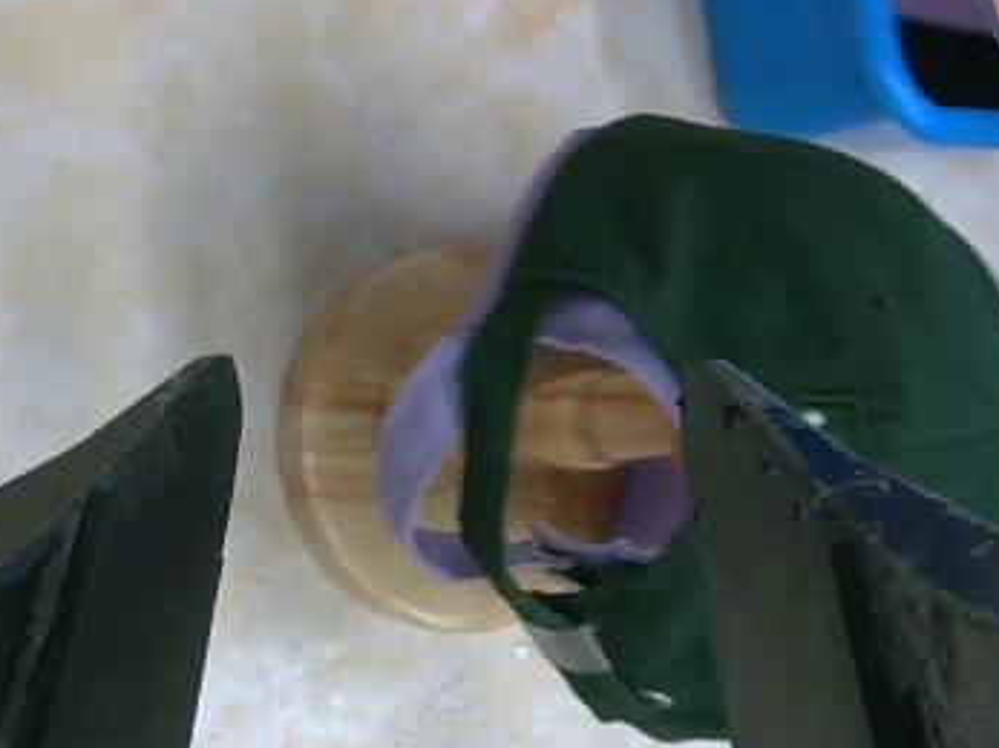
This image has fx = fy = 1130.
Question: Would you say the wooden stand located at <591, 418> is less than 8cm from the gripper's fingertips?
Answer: no

